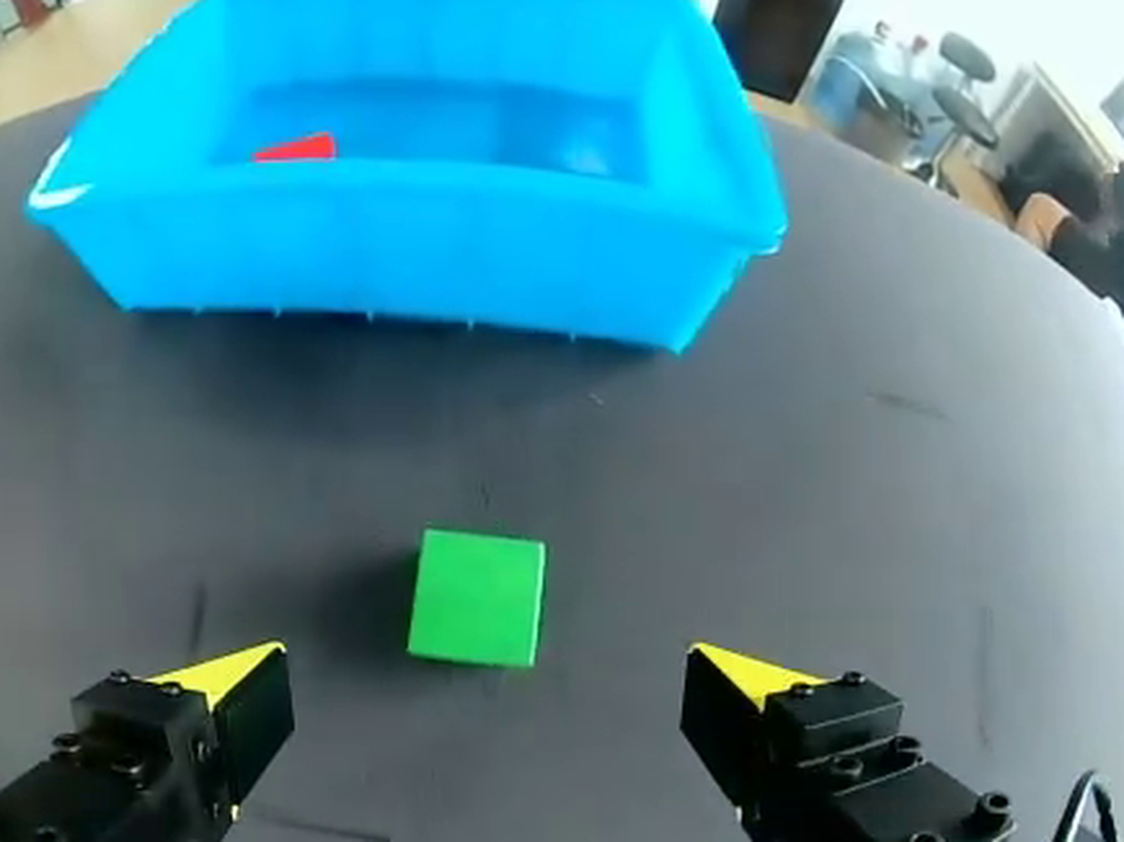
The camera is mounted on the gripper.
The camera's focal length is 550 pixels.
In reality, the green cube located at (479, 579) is 29 mm wide.
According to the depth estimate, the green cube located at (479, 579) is 129 mm from the camera.
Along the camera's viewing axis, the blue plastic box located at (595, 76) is 215 mm out.
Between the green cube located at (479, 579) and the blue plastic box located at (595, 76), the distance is 239 mm.
